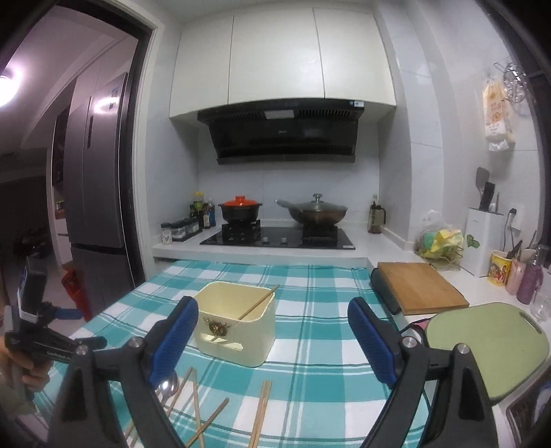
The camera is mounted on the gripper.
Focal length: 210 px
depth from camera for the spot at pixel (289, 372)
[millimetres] 355
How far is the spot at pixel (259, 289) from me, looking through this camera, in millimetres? 458
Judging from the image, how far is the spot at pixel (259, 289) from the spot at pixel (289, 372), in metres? 0.192
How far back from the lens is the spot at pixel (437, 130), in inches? 26.2
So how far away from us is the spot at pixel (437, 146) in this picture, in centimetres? 69.0
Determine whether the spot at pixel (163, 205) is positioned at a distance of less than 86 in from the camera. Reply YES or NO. YES.
